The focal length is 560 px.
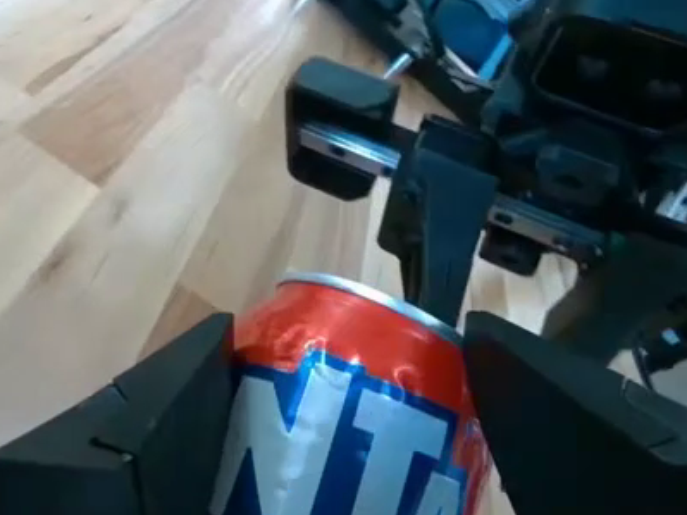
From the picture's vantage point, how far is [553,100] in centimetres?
15.0

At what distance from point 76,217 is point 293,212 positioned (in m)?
0.12

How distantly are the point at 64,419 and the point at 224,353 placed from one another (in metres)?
0.03

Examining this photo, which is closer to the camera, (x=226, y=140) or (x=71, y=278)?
(x=71, y=278)

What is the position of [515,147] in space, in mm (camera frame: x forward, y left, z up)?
(159, -48, 31)

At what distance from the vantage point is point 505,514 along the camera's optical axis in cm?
28.2

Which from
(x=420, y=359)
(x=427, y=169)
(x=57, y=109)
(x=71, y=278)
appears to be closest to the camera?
(x=420, y=359)

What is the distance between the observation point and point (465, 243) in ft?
0.47

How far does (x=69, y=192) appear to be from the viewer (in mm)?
204

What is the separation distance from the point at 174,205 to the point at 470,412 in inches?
6.79

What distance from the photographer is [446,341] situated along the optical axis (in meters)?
0.11

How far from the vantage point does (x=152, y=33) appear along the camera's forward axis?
29.5cm

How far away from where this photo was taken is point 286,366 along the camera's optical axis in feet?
0.32

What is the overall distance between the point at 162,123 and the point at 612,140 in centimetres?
19.6

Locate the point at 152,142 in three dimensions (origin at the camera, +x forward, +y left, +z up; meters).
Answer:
(0.250, 0.088, 0.053)

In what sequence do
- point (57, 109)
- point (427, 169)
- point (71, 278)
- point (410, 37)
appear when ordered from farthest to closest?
point (410, 37), point (57, 109), point (71, 278), point (427, 169)

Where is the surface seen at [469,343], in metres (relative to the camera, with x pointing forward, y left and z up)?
(0.106, -0.023, -0.016)

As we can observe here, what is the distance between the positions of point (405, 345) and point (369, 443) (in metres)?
0.02

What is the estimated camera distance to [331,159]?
171mm

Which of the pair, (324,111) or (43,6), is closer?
(324,111)

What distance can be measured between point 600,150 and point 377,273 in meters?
0.19

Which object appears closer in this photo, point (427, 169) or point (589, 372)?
point (589, 372)

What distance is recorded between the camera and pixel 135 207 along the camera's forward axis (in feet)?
0.73
